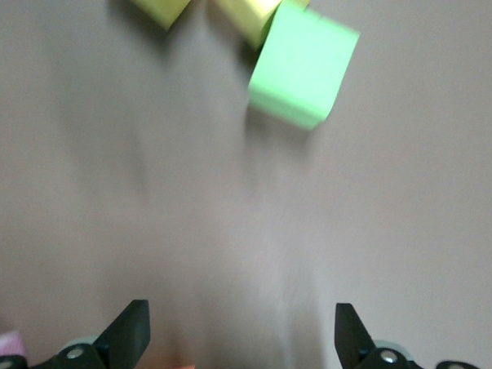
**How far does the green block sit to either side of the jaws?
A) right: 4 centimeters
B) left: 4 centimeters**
A) right: 4 centimeters

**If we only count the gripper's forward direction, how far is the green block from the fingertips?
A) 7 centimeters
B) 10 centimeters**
A) 7 centimeters

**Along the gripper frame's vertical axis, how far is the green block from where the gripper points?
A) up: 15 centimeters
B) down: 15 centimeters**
A) up: 15 centimeters

